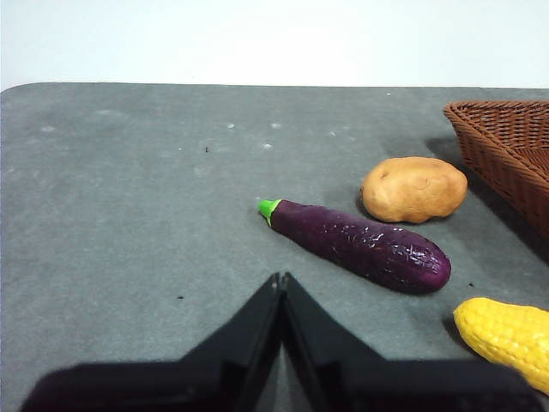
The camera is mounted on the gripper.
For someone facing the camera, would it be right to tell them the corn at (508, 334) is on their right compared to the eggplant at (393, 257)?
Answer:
No
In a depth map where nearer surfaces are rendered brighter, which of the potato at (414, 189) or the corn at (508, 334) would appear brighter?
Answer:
The corn
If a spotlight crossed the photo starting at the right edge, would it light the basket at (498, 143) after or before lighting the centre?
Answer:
Before
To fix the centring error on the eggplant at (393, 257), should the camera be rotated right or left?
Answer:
Right
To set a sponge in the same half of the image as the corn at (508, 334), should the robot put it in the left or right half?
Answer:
Right
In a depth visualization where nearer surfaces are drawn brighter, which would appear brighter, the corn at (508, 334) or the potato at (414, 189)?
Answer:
The corn
